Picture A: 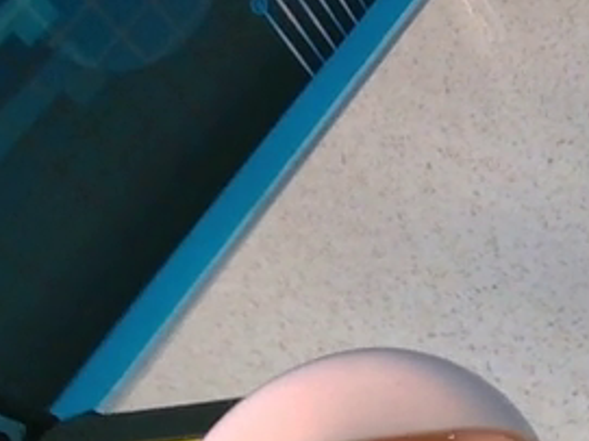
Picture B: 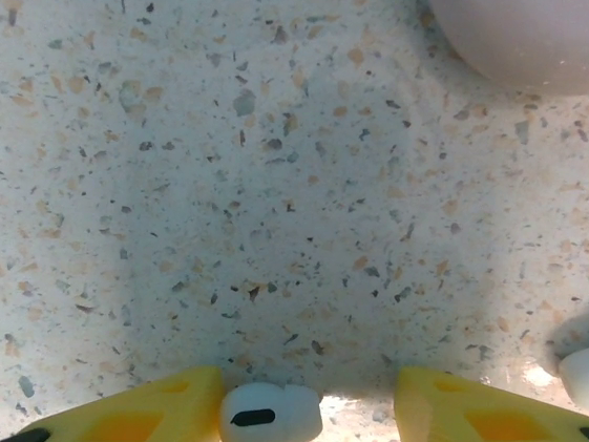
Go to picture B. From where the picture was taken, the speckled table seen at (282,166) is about 8.4 centimetres away.
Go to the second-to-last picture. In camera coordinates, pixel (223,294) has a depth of 71.4 centimetres.
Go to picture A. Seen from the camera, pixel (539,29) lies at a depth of 70.1 centimetres.
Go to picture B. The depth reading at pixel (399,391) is 8.8 centimetres.
